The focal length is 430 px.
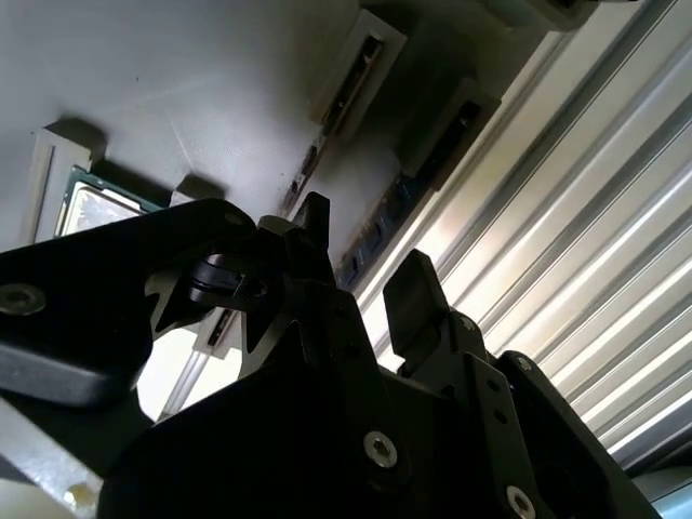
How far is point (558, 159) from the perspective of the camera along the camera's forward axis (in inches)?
6.81

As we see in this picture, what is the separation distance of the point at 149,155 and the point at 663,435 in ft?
1.085

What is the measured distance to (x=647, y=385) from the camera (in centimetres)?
24.3

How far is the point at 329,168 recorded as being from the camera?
0.540ft

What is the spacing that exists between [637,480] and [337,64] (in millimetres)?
310

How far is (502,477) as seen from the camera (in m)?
0.066

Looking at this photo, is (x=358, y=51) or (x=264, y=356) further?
(x=358, y=51)

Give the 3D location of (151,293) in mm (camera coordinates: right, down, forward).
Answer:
(-39, 7, 85)

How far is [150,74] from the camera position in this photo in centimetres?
14.6

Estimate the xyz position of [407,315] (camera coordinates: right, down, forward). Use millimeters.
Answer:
(20, 18, 135)

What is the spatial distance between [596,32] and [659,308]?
14.2cm

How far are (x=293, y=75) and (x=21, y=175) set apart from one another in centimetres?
11.3

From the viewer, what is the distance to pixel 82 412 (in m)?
0.063

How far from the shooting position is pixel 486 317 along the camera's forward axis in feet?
0.703

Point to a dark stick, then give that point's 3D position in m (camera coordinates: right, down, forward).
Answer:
(373, 233), at (0.011, -0.010, 0.170)

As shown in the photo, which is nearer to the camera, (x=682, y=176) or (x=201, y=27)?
(x=201, y=27)

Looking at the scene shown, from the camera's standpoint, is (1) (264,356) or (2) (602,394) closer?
(1) (264,356)

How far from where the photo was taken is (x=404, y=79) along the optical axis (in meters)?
0.149
